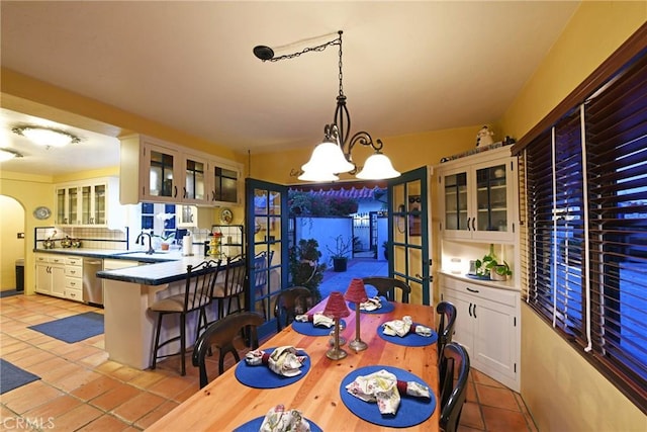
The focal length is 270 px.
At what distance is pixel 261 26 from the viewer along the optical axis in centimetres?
145

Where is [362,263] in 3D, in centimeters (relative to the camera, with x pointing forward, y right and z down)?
(935, 133, 162)

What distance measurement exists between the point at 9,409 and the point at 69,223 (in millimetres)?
4301

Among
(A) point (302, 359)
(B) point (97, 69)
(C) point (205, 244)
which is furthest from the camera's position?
(C) point (205, 244)

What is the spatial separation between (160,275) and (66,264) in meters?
3.73

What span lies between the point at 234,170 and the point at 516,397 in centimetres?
386

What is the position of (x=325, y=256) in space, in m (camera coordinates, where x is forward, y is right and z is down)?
(8.10, 0.04, 1.19)

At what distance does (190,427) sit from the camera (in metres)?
0.88

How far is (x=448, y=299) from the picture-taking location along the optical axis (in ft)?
9.32

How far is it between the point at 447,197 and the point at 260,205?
2147 mm

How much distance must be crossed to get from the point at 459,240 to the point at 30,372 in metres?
4.26

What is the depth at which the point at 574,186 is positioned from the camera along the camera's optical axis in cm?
142

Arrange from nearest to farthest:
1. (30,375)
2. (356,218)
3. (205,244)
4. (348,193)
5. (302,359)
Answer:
1. (302,359)
2. (30,375)
3. (205,244)
4. (348,193)
5. (356,218)

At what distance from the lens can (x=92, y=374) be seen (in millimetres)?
2512

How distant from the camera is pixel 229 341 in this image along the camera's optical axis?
1.49 m

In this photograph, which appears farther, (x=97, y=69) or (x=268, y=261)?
(x=268, y=261)

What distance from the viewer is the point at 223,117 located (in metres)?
2.68

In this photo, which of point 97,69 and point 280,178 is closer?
point 97,69

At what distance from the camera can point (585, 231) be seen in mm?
1264

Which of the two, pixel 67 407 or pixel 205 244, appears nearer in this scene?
pixel 67 407

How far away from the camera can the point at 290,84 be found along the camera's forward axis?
2.04 metres

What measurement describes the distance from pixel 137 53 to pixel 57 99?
931mm

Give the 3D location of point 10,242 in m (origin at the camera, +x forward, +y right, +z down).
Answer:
(5.73, -6.52, 0.55)
